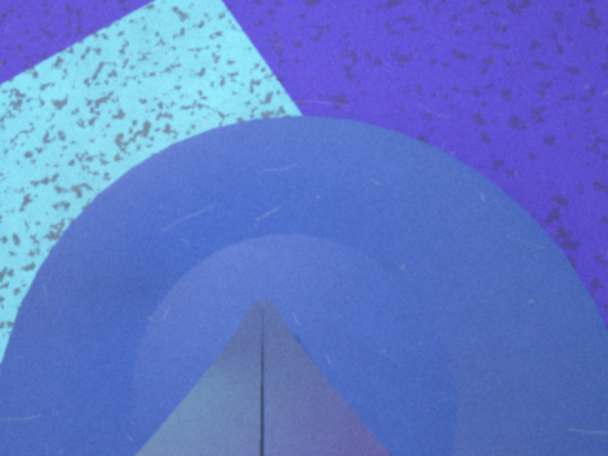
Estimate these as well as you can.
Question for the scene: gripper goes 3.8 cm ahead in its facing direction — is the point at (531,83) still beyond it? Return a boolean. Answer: True
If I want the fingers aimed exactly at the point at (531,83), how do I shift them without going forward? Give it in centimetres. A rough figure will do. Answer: right 12, up 9
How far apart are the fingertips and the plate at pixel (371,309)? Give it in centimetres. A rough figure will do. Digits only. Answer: 4
